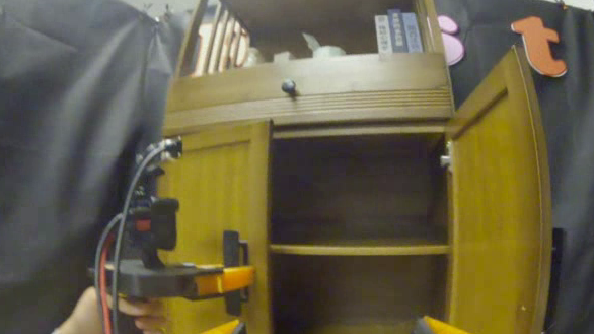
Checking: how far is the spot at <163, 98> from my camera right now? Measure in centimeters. 116cm
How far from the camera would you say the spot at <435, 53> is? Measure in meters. 0.53m
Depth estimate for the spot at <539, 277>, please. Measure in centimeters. 19cm
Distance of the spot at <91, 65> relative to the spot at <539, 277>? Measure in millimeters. 1419mm
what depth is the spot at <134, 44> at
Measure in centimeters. 122cm
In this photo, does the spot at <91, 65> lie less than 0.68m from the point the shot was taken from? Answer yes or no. No
